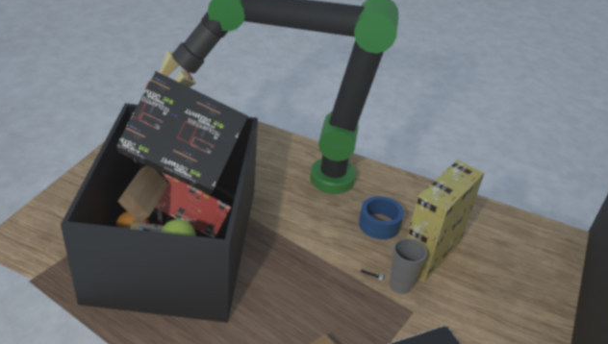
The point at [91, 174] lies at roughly 1.23 m from the camera.
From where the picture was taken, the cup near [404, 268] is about 1.30 m away.
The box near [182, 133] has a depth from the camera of 1.28 m.
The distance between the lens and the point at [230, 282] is 1.21 m.
